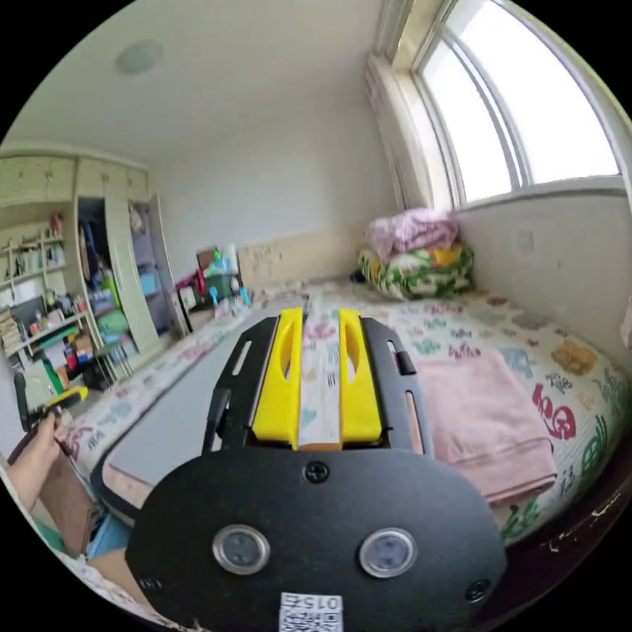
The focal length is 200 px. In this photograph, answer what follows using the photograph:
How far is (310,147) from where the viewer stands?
309.4 centimetres

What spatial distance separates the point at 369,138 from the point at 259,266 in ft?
10.671

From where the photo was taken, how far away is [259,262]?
3.793 metres

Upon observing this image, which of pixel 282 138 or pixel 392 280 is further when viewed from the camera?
pixel 282 138

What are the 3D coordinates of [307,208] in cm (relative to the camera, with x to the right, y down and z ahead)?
(-16.0, -198.5, 349.1)

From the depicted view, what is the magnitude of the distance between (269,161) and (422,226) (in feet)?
10.505

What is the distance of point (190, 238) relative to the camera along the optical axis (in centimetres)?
383.4

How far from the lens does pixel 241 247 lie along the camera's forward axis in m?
3.788

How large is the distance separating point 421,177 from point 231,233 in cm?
349.2

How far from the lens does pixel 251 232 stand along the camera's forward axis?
12.202 feet

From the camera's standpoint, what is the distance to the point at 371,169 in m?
3.119

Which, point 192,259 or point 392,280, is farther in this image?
point 192,259

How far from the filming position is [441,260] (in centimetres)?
177.5

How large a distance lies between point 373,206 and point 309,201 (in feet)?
3.880

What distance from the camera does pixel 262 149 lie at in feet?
10.397

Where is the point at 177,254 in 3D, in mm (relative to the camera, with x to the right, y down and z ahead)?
(-3166, -1419, 3941)

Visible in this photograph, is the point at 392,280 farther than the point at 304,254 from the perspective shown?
No

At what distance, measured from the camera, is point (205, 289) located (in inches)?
137.00

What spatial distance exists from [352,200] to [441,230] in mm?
2095

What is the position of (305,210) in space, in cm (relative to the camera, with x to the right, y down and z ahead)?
(-20.1, -195.0, 351.0)

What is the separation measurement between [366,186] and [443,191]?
1536 millimetres
